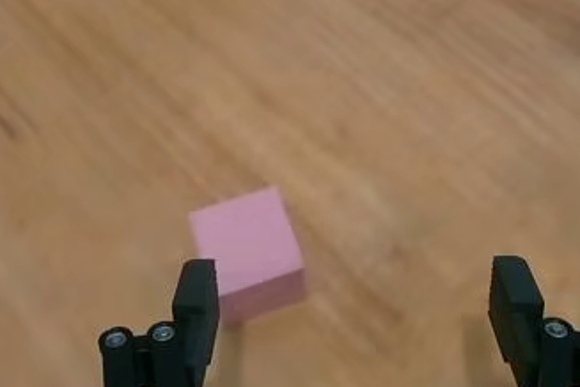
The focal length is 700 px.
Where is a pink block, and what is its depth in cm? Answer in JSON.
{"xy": [245, 252], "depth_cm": 21.3}
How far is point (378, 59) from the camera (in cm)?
29.0
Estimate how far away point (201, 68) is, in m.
0.289
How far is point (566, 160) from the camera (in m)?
0.261
